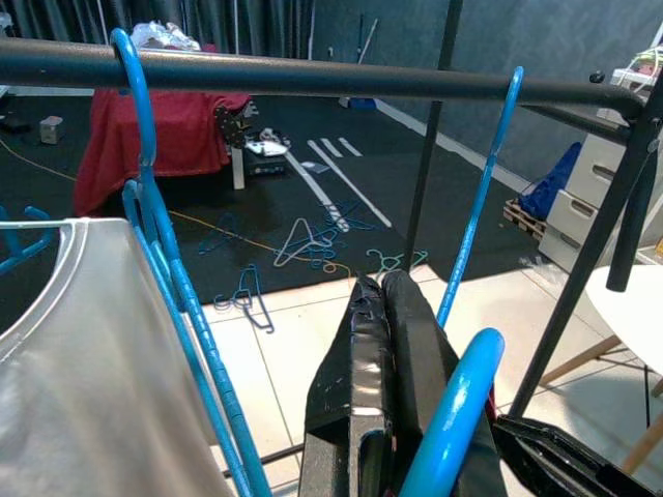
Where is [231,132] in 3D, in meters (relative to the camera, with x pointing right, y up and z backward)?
(-0.376, 0.420, -1.526)

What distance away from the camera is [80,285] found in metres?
0.316

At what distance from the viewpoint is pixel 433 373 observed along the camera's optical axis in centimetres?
6.7

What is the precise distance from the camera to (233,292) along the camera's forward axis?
1.321 metres

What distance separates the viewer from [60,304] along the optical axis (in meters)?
0.298

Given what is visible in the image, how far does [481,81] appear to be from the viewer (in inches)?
11.28

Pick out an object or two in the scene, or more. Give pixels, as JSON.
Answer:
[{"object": "black rail", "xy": [311, 75]}]

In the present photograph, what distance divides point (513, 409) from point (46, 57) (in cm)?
64.5

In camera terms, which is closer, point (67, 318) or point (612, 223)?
point (67, 318)

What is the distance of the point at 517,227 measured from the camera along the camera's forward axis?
72.32 inches

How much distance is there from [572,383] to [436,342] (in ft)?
4.349

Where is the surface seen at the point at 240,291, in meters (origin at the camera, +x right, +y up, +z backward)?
(-0.297, -0.140, -1.326)

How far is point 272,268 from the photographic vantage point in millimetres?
1435

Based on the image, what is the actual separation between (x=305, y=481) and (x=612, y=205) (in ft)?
1.482

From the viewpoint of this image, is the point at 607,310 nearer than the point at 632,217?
No

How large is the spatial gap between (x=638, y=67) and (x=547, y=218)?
0.585 meters

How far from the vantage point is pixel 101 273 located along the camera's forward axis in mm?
337

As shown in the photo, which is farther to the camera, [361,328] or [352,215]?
[352,215]
